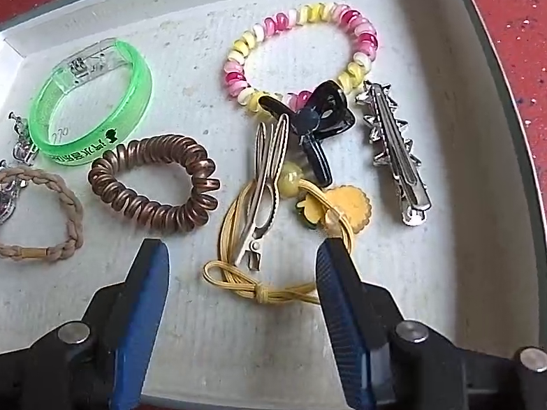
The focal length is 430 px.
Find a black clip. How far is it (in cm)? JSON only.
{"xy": [327, 115], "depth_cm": 15.7}
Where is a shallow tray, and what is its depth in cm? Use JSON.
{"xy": [470, 272], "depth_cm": 12.4}
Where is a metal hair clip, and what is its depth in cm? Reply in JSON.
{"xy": [377, 105], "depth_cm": 16.2}
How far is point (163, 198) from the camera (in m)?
0.18
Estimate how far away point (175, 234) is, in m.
0.17
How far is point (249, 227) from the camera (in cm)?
15.4
